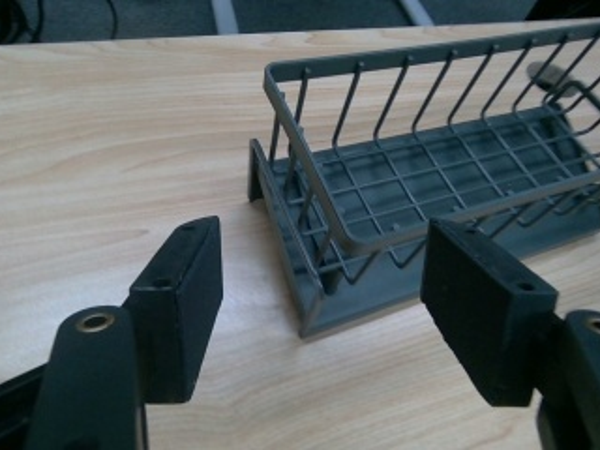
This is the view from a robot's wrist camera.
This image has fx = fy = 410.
What distance separates the basket at pixel 450,160 from the point at 464,167? Use m. Digits only. Answer: 0.01
What's the difference between how far the point at 162,164 is and how far the point at 383,287 is from the camera? Use m. Digits only. Answer: 0.04
What's the distance from my viewpoint to the basket at pixel 450,160? Use m. Digits only. Answer: 0.29
Looking at this photo, is the point at 464,167 or the point at 413,77 farther from where the picture was taken? Answer: point at 413,77
